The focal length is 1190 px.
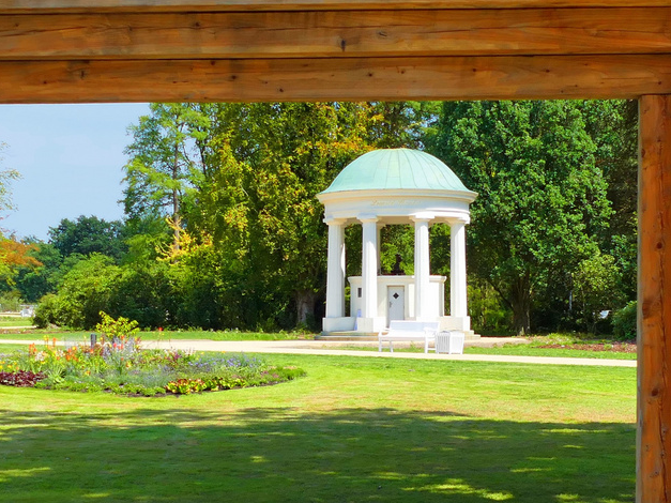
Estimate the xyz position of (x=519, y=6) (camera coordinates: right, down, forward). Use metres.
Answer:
(0.81, -1.07, 5.32)

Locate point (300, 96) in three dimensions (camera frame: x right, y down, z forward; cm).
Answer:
(-16, -71, 557)

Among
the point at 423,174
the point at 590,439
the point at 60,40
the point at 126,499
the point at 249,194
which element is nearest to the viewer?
the point at 60,40

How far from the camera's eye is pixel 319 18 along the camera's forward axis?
540cm

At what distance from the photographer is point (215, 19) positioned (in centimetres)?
540

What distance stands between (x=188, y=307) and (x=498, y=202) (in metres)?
12.7

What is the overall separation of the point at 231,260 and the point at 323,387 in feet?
79.7

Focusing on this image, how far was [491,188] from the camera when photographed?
3777cm

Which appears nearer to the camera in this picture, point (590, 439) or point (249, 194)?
point (590, 439)

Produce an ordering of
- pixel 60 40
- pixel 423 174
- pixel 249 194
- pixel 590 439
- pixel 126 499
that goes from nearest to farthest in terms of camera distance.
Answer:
1. pixel 60 40
2. pixel 126 499
3. pixel 590 439
4. pixel 423 174
5. pixel 249 194

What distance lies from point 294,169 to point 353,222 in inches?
264

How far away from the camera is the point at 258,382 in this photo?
1951 cm

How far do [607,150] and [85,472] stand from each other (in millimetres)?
31692

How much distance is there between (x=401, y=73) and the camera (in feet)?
18.4

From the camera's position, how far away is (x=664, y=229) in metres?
5.86

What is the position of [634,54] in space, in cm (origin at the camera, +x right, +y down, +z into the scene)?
(139, -91, 559)

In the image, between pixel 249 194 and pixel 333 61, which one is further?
pixel 249 194

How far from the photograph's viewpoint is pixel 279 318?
41.8 meters

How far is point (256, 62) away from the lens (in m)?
5.66

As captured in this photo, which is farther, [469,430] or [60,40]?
[469,430]

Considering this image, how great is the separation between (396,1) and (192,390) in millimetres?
13704

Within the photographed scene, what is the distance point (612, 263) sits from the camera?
35.9m

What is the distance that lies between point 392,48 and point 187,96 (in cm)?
99
